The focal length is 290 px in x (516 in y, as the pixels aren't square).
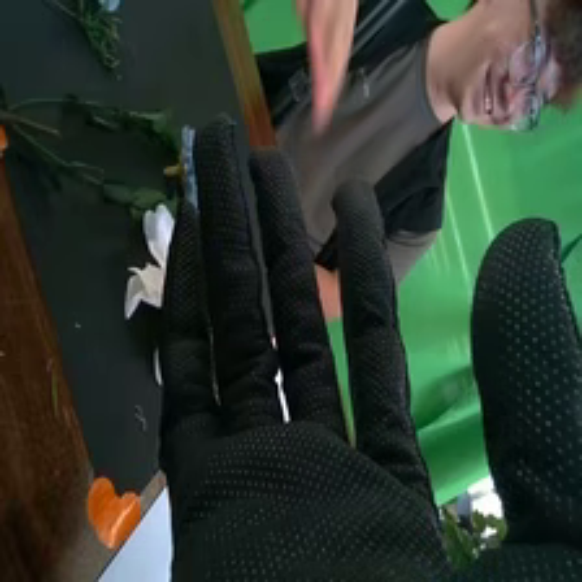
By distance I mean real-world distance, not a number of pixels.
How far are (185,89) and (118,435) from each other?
198mm

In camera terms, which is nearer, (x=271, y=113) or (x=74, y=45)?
(x=74, y=45)

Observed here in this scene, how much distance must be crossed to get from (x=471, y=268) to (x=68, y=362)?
1422 millimetres

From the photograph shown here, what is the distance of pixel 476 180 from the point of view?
121.9cm

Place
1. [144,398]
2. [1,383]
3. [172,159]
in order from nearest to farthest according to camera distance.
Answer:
[1,383], [144,398], [172,159]

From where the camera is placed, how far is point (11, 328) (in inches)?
4.90

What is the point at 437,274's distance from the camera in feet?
4.261

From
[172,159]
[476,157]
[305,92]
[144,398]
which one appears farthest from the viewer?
[476,157]

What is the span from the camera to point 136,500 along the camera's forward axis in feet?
0.499

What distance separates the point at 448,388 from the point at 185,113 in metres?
1.415

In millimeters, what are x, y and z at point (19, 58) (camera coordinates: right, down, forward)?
(-143, -68, 152)

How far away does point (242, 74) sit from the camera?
43.6 centimetres

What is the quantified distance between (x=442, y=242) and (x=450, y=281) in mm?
104

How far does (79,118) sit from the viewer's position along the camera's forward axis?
17.3 cm

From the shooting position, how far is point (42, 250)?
0.141 metres

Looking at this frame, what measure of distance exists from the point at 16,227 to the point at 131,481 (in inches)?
3.39

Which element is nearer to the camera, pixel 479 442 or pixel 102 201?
pixel 102 201

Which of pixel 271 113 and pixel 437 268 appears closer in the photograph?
pixel 271 113

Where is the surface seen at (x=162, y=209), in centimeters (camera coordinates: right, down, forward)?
(-8.6, -3.0, 19.2)

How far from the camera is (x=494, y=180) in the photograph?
1.203 metres

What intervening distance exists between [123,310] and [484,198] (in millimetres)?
1398

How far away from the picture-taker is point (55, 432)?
0.130 metres

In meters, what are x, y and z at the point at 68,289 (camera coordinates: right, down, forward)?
(-0.114, 0.000, 0.147)
